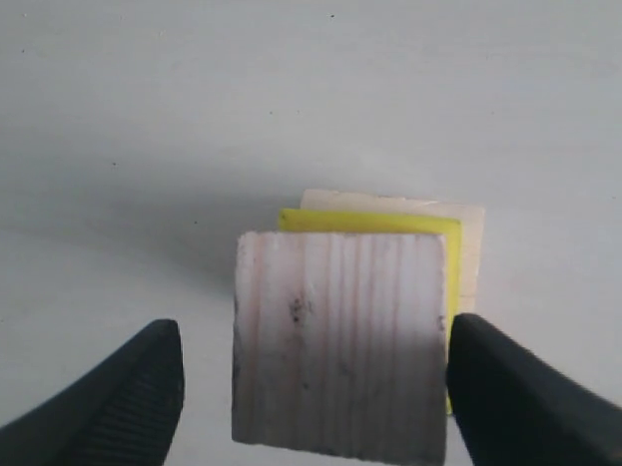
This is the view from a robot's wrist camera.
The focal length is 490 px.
Now determine: pixel (421, 416) or pixel (165, 120), which is farther from the camera?
pixel (165, 120)
Now determine: pixel (486, 36) or pixel (181, 268), which is farther from the camera?
pixel (181, 268)
Now determine: pixel (170, 269) or pixel (452, 83), which is farther from the camera?
pixel (170, 269)
How far is pixel (452, 83) to pixel (181, 268) (mm)?
208 millimetres
Find the distance between pixel (430, 458) and the camera. In mm, please.
103 millimetres
Please estimate how far pixel (486, 36) lies from pixel (421, 416). In mm, please.
240 millimetres
Calculate the distance from pixel (170, 269) to pixel (430, 458). In mm, please.
262 millimetres
